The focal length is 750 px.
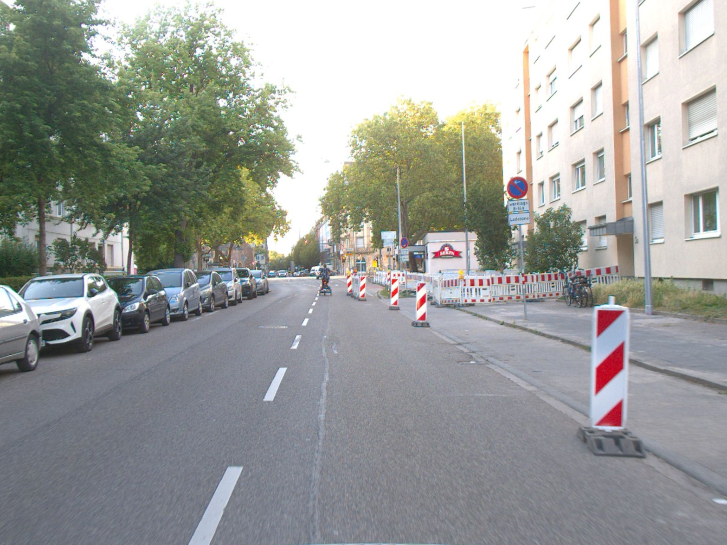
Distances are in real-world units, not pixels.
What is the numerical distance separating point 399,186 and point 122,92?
53949mm

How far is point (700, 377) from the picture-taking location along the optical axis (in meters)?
9.73

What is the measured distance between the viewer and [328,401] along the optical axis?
28.5ft

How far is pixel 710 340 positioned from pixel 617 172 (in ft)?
61.3

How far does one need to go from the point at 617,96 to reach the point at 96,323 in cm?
2365

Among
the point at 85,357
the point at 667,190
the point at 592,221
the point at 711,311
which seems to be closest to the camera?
the point at 85,357

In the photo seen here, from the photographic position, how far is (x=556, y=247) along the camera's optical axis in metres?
33.1

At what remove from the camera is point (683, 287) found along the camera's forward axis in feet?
72.9

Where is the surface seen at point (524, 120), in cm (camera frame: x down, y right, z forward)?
(-945, 1052, 4918)

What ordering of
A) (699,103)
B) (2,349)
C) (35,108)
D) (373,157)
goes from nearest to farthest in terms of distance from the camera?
1. (2,349)
2. (35,108)
3. (699,103)
4. (373,157)

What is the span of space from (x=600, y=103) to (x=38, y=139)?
920 inches

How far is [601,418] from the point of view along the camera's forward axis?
675 centimetres

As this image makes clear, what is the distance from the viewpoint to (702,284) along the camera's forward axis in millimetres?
21080

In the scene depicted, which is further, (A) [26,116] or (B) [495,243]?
(B) [495,243]

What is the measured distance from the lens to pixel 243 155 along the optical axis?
45125mm

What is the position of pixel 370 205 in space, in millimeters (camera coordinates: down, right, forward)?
(-6482, 737, 76462)

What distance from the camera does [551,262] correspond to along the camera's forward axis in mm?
34235

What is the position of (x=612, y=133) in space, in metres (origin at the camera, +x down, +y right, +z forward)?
(-5.48, 10.27, 31.13)

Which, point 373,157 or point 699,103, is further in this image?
point 373,157

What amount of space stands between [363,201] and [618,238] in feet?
149

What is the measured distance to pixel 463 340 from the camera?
53.1 feet

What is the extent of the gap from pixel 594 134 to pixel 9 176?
78.9ft

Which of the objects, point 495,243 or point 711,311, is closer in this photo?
point 711,311
